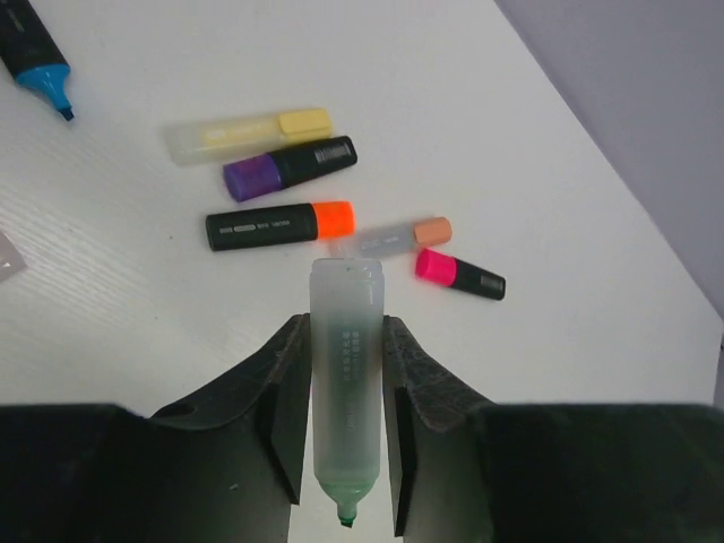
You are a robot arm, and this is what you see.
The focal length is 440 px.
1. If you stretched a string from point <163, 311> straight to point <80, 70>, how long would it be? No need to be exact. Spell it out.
Six inches.
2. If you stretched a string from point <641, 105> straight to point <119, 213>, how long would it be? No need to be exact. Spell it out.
Twenty-one inches.
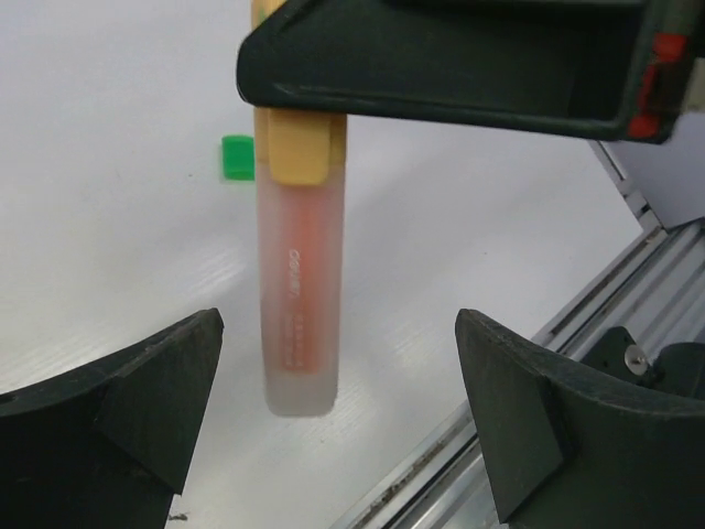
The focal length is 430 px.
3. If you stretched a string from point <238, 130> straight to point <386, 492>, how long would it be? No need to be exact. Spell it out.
Twelve inches.
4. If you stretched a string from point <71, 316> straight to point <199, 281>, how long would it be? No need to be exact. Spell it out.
Three inches.
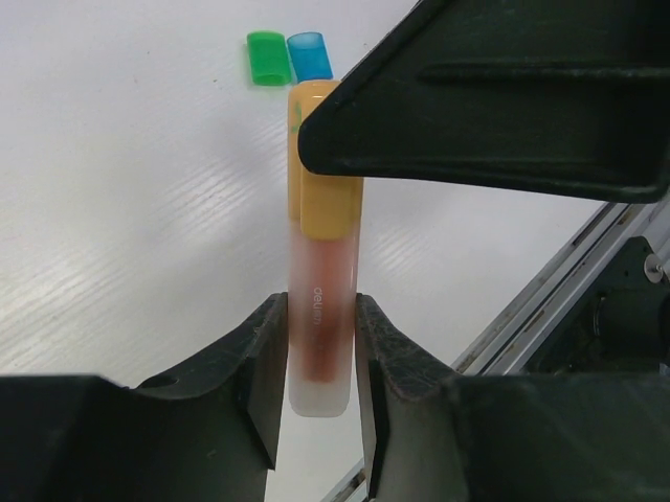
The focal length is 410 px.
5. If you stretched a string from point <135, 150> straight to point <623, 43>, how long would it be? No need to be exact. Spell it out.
Nine inches.
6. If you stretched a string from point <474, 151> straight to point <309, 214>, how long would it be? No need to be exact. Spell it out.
Two inches.
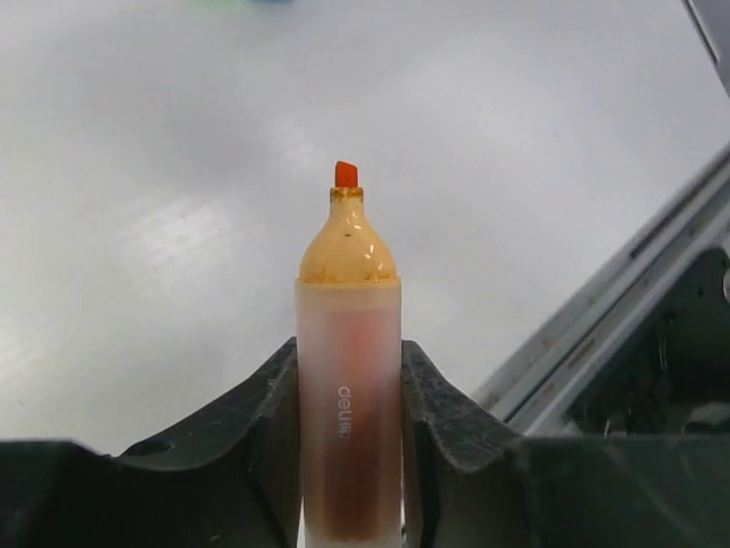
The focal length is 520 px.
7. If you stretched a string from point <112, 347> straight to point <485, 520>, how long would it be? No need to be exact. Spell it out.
Eight inches.
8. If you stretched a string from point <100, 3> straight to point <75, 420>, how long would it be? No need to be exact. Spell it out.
Seven inches.
